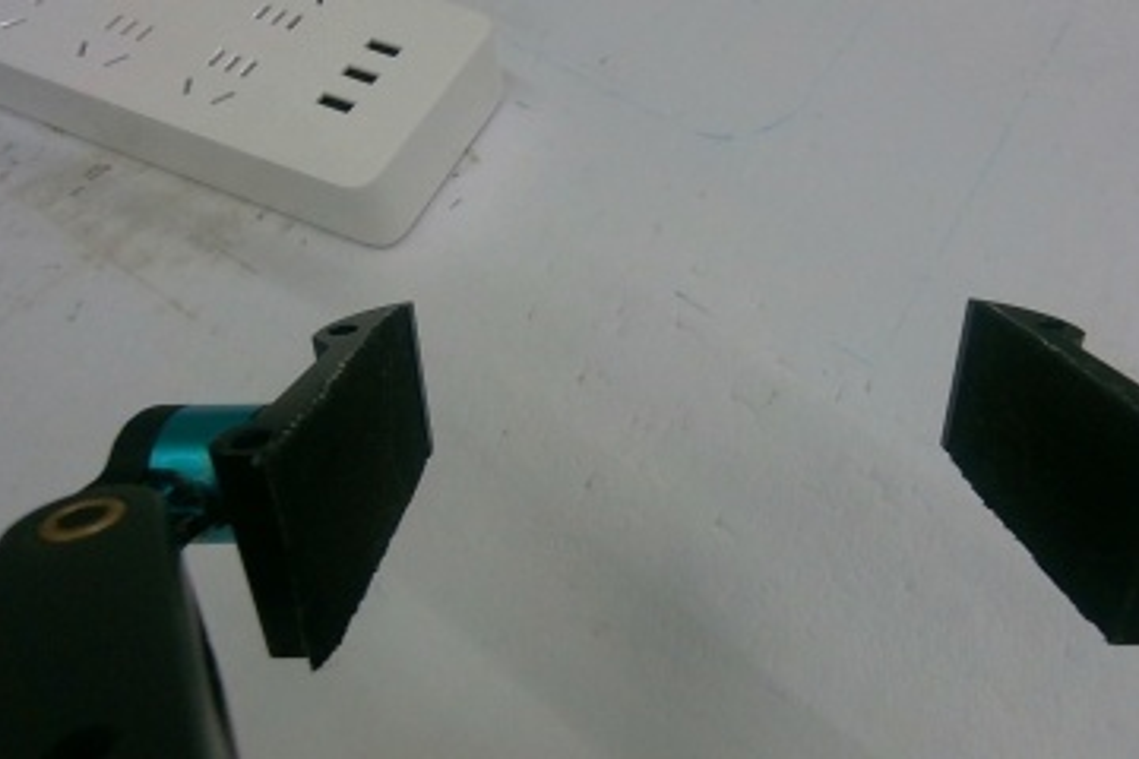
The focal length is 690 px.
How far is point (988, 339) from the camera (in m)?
0.100
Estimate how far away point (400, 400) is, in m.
0.101
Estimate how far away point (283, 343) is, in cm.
21.1
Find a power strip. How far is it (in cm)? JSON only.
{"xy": [248, 96], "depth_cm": 21.8}
